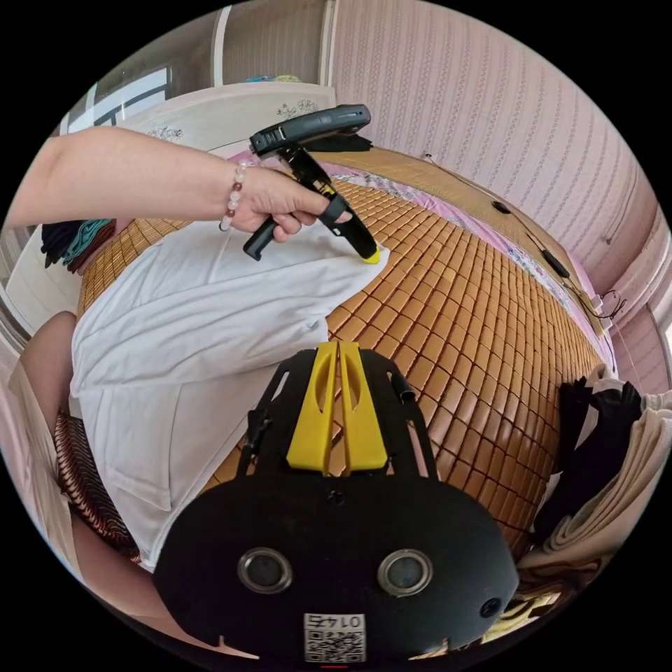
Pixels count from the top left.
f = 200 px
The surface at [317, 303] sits 27 centimetres from the camera.
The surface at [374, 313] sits 28 centimetres from the camera.
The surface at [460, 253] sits 38 centimetres from the camera.
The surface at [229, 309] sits 26 centimetres from the camera.
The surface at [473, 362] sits 25 centimetres from the camera.
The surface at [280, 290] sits 28 centimetres from the camera.
